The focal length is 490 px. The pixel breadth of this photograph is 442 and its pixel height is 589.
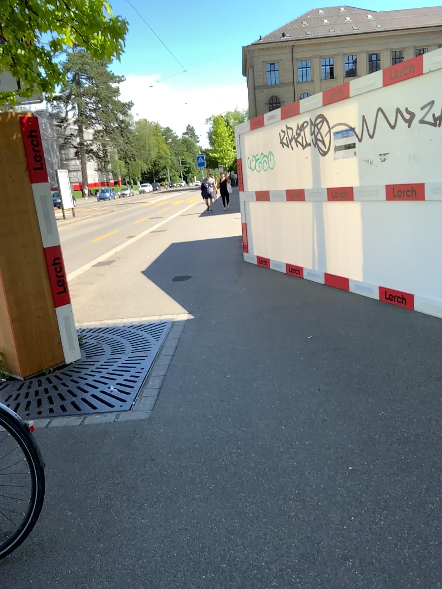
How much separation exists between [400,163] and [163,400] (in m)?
2.87

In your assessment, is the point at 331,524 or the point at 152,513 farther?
the point at 152,513

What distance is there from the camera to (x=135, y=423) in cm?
292

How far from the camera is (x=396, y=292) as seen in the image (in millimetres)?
4648

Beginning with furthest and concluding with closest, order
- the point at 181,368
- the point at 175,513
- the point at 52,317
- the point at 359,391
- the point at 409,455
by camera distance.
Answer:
the point at 52,317, the point at 181,368, the point at 359,391, the point at 409,455, the point at 175,513

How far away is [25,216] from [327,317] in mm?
2694

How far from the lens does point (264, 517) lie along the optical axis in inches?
79.4

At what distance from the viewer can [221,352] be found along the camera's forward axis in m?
3.94

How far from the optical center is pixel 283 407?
2.92 metres

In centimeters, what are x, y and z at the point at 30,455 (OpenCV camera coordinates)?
(-75, 63, 192)

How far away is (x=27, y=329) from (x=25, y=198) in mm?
1032

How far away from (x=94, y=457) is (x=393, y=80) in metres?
3.82

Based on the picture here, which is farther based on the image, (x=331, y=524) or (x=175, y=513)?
(x=175, y=513)

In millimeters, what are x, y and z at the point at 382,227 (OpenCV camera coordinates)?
(1538, -624, 4730)

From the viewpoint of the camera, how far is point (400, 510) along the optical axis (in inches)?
77.2

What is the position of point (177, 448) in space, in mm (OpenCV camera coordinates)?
(-236, 824, 2604)

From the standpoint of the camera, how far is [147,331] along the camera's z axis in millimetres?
4809

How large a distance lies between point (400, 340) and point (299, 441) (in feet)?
5.36

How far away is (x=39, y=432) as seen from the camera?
2945 mm

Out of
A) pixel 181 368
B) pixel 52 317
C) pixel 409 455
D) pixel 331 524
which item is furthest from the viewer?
pixel 52 317

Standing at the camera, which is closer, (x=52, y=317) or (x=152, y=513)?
(x=152, y=513)

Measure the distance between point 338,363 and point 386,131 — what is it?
2.27m

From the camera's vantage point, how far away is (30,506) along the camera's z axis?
2.07 meters
